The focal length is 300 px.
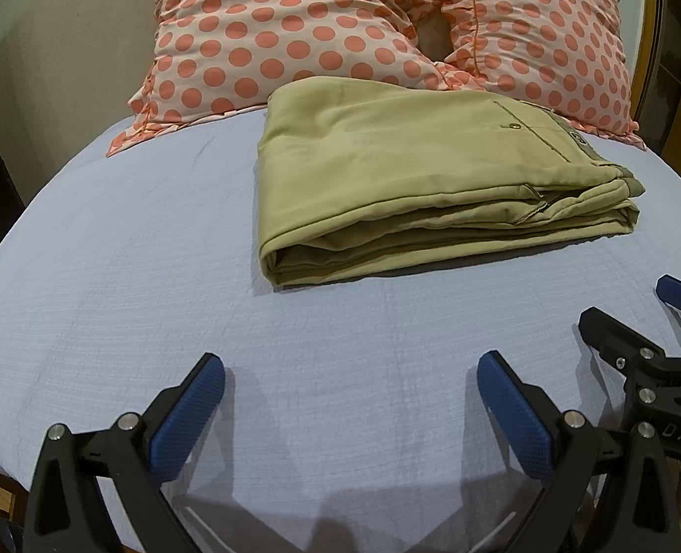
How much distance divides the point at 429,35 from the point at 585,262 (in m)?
0.458

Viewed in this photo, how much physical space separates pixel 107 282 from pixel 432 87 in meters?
0.407

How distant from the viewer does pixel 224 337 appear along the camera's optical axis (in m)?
0.123

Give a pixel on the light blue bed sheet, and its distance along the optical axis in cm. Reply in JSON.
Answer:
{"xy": [132, 257], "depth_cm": 15.8}

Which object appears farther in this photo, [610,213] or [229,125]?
[229,125]

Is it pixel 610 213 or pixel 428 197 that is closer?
pixel 428 197

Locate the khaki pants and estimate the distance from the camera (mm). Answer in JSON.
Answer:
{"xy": [418, 183], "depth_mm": 135}

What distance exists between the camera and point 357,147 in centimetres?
18.3

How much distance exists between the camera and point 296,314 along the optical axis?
0.131 m

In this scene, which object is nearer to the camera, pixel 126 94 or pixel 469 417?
pixel 469 417

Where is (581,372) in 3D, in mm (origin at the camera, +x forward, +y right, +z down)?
(101, 110, 45)

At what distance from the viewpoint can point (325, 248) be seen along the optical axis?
0.135 metres

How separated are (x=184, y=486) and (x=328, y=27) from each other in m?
0.425

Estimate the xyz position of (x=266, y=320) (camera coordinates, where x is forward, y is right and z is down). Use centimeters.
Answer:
(12.9, -3.3, 1.9)

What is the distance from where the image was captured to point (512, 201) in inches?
5.43

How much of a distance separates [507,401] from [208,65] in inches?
15.71

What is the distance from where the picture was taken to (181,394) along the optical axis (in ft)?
0.263

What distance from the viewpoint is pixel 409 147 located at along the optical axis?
18.6 centimetres

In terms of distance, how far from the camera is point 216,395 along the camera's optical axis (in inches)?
3.92
